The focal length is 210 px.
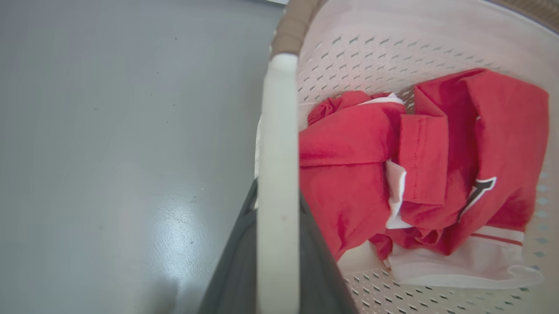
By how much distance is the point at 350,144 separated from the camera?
15.8 centimetres

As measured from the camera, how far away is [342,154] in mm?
157
